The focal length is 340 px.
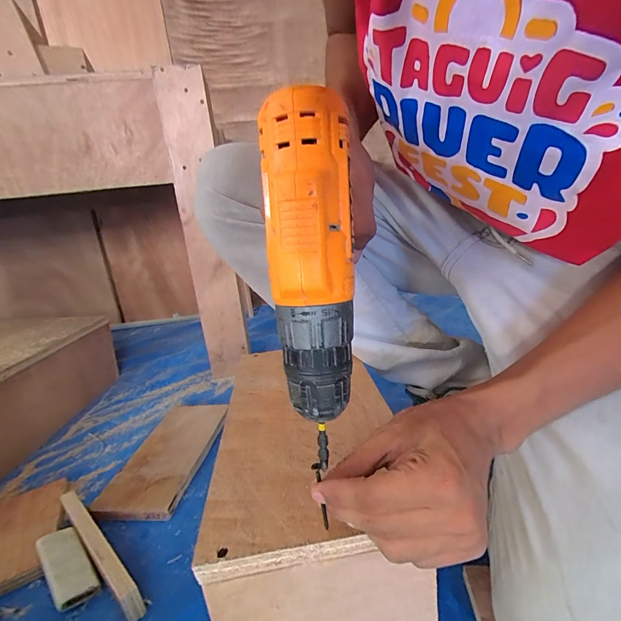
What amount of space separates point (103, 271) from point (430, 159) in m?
1.59

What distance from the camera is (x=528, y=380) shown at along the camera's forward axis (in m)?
0.23

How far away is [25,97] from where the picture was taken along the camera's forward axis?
0.72 metres

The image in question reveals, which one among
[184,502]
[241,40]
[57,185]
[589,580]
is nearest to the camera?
[589,580]

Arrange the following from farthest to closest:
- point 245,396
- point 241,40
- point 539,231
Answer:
point 241,40 > point 245,396 > point 539,231

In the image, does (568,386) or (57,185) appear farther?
(57,185)

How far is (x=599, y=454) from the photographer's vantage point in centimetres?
23.5

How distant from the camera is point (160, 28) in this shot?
4.224 feet

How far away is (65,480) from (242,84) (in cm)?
143.3

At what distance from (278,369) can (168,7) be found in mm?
1546

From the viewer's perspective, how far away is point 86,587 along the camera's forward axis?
373 mm

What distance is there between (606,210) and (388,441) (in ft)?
0.69

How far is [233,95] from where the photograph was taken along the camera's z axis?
1.35m

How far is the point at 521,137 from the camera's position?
0.21m

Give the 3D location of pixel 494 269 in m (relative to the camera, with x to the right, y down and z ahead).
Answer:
(0.180, -0.040, 0.329)

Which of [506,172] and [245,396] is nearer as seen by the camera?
[506,172]

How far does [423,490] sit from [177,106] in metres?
0.83

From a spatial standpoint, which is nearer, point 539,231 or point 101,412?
point 539,231

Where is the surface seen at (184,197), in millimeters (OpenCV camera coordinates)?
(-281, -253, 754)

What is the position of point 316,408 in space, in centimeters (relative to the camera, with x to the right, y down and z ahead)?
(0.4, 5.7, 19.6)

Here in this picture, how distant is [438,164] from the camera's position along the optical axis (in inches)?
11.17

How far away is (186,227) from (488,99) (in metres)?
0.69

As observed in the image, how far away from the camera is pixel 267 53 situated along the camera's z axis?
133.3 centimetres
